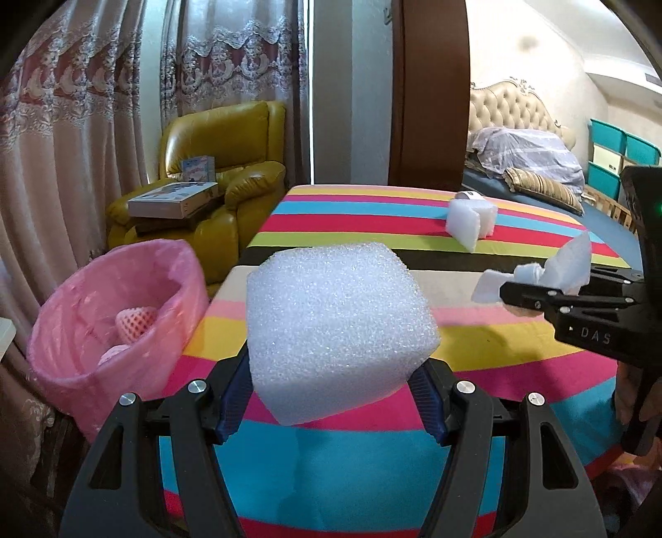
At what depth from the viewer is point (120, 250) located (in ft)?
0.856

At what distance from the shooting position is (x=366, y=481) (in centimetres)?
10.4

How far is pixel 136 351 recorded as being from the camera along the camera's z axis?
0.132 m

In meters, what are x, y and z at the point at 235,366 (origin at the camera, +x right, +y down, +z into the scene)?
(-0.035, 0.033, 0.080)

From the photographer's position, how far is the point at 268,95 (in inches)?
54.59

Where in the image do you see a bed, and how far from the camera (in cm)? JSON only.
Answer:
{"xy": [530, 157], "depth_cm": 130.6}

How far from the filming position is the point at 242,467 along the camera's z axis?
10.8 cm

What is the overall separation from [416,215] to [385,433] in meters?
0.353

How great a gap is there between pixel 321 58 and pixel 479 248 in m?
1.509

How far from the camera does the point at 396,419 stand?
0.448 feet

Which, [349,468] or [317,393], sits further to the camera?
[349,468]

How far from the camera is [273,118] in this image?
51.51 inches

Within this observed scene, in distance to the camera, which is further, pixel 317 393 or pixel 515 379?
pixel 515 379

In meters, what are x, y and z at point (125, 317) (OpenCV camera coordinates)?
(-0.268, 0.056, 0.242)

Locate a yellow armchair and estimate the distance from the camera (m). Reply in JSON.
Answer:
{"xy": [224, 166], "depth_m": 1.310}

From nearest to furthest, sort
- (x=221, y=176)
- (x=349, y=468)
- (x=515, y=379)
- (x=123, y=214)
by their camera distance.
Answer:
(x=349, y=468) → (x=515, y=379) → (x=123, y=214) → (x=221, y=176)

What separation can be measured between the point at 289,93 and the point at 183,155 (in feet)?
2.616

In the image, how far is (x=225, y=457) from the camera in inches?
4.39

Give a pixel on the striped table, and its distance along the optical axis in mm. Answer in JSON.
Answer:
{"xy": [372, 215], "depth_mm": 399}

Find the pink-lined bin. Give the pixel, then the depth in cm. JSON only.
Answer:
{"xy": [137, 373], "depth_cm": 13.2}

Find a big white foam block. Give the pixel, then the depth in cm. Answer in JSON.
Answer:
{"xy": [335, 327], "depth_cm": 7.5}

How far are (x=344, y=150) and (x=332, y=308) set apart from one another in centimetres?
159.4
